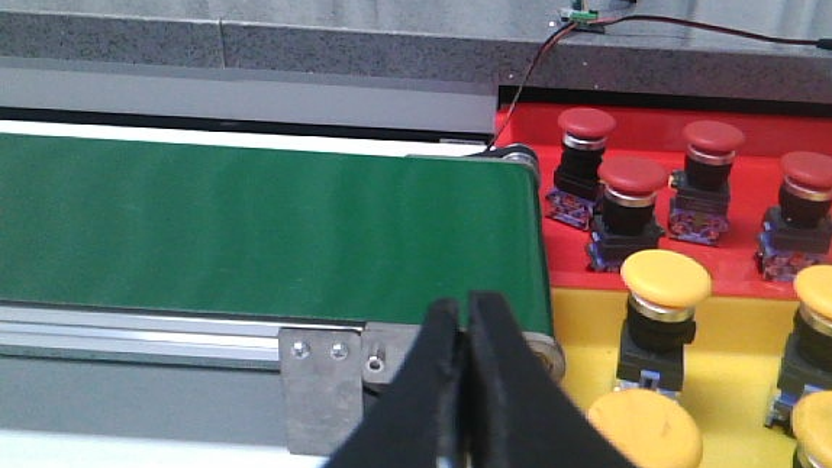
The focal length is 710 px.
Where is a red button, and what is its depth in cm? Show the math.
Location: (629, 174)
Edge pixels: (599, 176), (667, 176)
Apparent size = 667 - 599 = 68 px
True size: about 3.7 cm
Depth = focal length * true size / apparent size = 710 * 3.7 / 68 = 38.6 cm
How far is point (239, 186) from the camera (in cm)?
37.8
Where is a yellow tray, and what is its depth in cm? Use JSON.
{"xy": [732, 358], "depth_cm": 37.7}
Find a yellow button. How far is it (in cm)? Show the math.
Location: (661, 276)
Edge pixels: (624, 278), (710, 278)
Apparent size = 710 - 624 = 86 px
True size: about 3.7 cm
Depth = focal length * true size / apparent size = 710 * 3.7 / 86 = 30.5 cm
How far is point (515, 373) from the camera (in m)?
0.087
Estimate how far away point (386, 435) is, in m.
0.075
